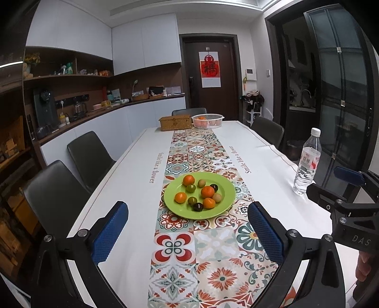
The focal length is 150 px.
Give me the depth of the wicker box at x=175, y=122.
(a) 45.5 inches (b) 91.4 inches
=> a
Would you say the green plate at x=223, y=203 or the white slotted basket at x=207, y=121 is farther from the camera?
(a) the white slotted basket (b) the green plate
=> a
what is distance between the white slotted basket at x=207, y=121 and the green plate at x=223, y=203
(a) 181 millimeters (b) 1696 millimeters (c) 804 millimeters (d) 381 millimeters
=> c
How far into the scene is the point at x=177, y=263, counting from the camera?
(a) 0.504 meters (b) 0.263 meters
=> b
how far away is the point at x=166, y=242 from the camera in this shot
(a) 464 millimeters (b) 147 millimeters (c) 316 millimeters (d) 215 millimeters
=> c
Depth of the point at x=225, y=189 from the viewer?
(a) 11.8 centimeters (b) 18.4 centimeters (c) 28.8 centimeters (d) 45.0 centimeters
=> d
